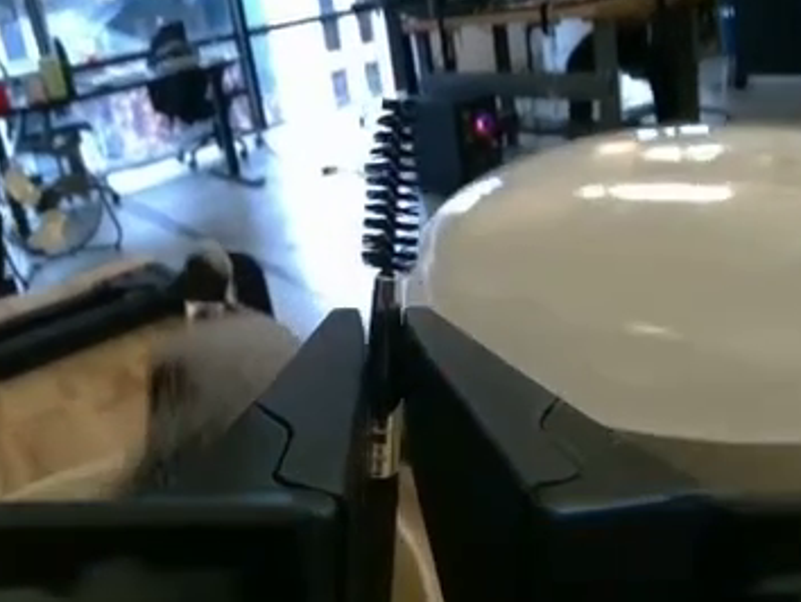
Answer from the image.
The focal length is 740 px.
Input: For pointing straight at the white ball, is the needed shift up or down in the camera frame?
Output: up
Input: Find the left/right offset of the white ball relative to the tips of the gripper. A rough figure will do.
Output: right: 5 centimetres
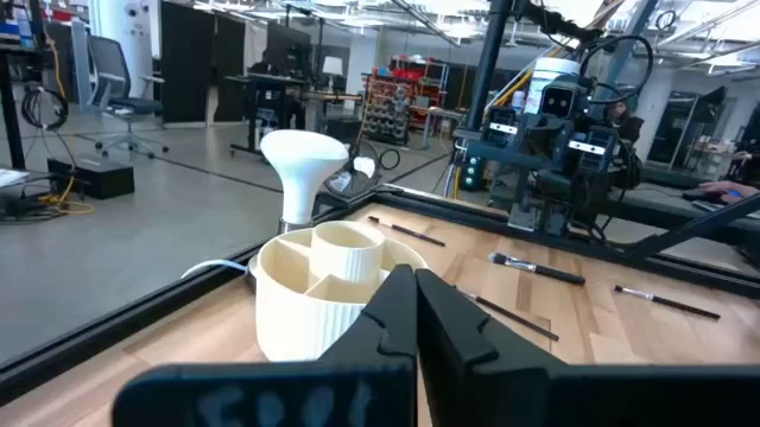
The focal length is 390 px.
Input: Find the left/right offset of the cream ribbed organiser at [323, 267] relative to the tips of the gripper. A rough figure will do.
Output: left: 5 centimetres
